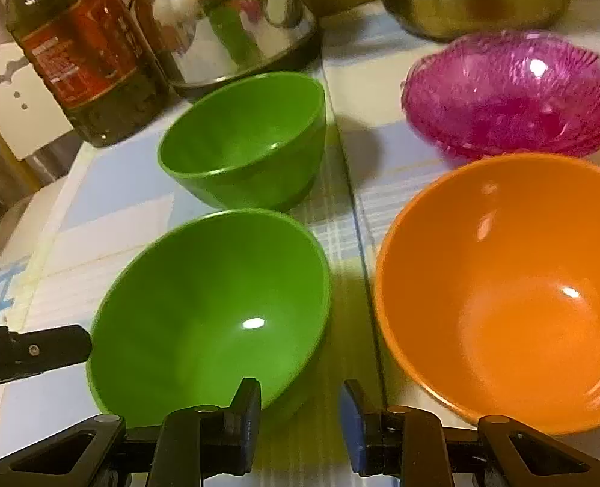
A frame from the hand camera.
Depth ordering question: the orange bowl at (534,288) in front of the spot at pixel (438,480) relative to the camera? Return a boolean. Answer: False
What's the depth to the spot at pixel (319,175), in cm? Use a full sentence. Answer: From the lens, the spot at pixel (319,175) is about 40.7 centimeters away.
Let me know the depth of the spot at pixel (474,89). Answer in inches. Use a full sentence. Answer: The z-distance from the camera to the spot at pixel (474,89) is 14.7 inches.
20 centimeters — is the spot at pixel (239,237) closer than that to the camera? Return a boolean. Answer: False
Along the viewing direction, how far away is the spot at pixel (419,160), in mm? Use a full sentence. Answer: Seen from the camera, the spot at pixel (419,160) lies at a depth of 368 millimeters.
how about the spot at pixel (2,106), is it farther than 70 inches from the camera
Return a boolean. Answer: False
